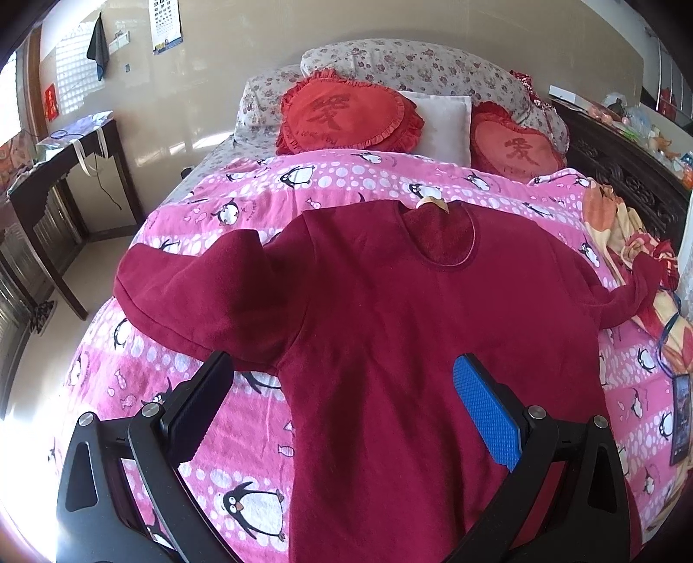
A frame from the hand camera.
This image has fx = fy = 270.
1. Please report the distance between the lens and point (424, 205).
About 303 mm
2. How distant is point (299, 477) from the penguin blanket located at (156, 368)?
About 178 mm
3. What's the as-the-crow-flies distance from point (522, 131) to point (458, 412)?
About 1001 mm
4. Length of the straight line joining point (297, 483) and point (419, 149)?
About 766 mm
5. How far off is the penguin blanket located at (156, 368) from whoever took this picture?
About 215 mm
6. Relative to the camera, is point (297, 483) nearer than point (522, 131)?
Yes
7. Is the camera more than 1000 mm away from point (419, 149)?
No
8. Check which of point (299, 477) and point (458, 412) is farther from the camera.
Point (458, 412)
